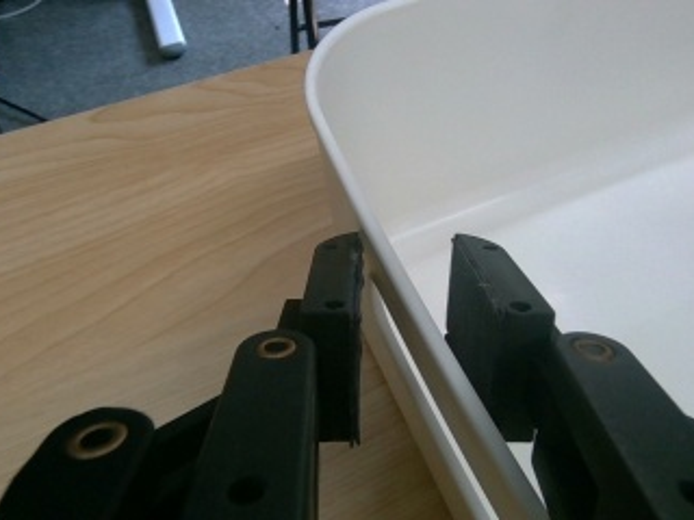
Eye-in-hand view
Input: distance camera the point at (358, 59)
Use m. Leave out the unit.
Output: 0.128
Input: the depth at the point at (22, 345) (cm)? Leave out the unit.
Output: 18.0
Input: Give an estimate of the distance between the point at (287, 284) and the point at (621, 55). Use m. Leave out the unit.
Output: 0.160
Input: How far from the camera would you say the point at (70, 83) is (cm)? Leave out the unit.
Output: 124.8
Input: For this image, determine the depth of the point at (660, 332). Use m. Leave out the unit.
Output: 0.170
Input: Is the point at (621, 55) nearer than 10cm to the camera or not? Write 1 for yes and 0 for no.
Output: 0
